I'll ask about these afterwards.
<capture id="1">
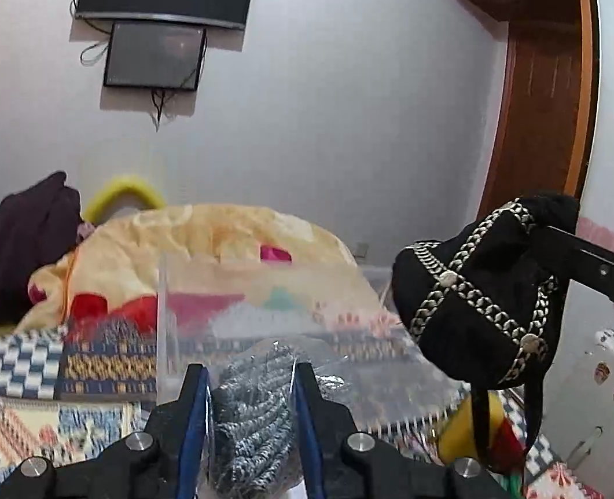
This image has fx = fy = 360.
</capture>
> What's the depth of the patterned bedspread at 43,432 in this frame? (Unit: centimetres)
17.4 cm
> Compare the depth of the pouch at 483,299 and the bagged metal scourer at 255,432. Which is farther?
the pouch
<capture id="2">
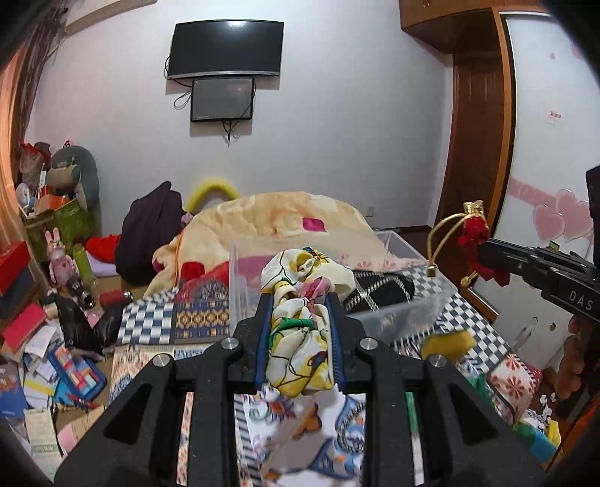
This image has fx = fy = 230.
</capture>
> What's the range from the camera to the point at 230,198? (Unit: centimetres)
151.6 cm
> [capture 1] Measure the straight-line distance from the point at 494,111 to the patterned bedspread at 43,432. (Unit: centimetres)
267.2 cm
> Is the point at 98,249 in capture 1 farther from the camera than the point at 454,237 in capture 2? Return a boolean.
false
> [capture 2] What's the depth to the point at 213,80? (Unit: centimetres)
107.9 cm
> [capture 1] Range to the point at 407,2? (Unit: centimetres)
160.6 cm
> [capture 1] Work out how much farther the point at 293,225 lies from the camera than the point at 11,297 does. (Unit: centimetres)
40.1 cm
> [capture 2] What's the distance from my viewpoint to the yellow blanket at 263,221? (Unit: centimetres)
80.0 cm
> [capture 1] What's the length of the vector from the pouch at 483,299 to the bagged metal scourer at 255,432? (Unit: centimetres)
10.5 cm
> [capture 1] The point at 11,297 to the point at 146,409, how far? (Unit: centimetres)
60.9 cm
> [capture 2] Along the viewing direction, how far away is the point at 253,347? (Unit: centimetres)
7.8 cm
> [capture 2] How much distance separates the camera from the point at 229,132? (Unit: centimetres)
133.5 cm
